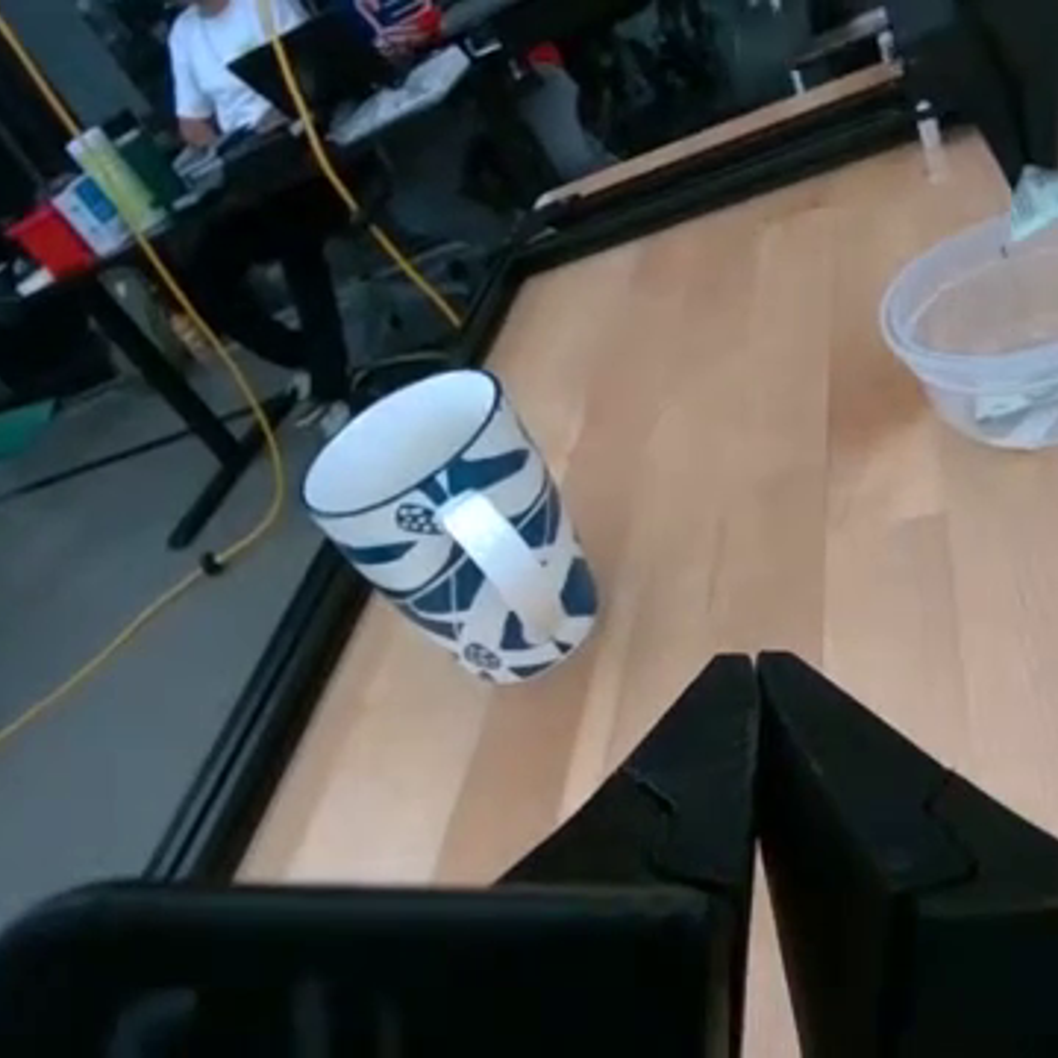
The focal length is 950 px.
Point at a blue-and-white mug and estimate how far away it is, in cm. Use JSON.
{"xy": [430, 489], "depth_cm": 32.2}
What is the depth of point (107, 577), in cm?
291.7
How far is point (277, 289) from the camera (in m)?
2.899
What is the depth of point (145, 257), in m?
2.217
